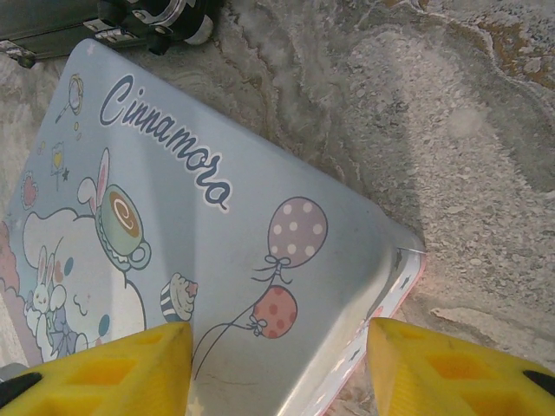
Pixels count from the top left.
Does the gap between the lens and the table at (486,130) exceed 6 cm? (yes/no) Yes.
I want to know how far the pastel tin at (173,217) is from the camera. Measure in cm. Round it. 11 cm.
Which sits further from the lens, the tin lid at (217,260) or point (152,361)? The tin lid at (217,260).
